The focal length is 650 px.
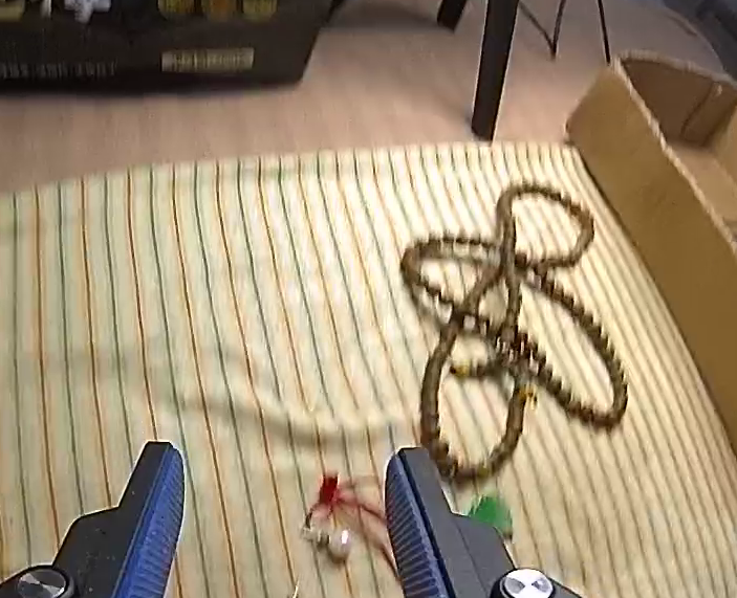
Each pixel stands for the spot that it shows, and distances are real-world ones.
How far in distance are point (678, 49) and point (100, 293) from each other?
24.15 inches

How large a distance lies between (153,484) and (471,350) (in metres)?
0.185

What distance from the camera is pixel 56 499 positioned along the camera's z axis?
17.8 cm

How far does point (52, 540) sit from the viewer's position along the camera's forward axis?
0.559 feet

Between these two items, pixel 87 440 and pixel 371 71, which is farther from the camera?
pixel 371 71

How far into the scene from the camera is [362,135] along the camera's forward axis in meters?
0.326

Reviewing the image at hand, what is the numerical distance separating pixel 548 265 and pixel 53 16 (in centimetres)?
25.7

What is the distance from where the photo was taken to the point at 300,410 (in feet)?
0.739

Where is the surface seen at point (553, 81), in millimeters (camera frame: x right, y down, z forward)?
(135, -154, 431)

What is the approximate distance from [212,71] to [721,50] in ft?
6.217

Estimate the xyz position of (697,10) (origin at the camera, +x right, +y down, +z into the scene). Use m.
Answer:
(1.097, -0.915, 1.754)

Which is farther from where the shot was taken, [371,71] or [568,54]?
[568,54]

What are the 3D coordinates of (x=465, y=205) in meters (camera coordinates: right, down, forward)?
(0.049, -0.046, 0.315)

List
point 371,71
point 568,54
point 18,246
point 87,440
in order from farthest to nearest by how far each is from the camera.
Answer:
point 568,54 > point 371,71 > point 18,246 > point 87,440

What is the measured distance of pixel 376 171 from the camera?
30.4 cm

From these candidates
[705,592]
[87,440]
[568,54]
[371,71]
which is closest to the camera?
[87,440]

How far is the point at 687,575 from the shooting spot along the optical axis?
0.241 metres

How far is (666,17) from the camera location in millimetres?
636

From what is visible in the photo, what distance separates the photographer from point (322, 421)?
0.737ft

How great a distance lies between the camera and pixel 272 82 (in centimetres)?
32.4

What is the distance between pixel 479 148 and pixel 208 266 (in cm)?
16.9

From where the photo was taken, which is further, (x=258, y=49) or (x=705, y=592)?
(x=258, y=49)

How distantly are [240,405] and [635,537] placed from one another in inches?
6.79
